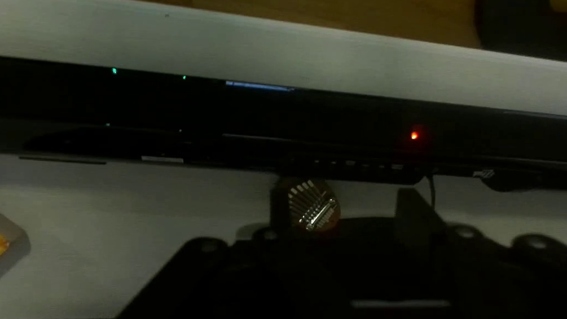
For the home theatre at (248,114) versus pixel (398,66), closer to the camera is the home theatre at (248,114).
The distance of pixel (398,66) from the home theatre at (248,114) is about 0.162 m.
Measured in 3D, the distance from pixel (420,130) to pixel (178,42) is 0.216 m.
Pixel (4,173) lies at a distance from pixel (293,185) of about 0.263 m.
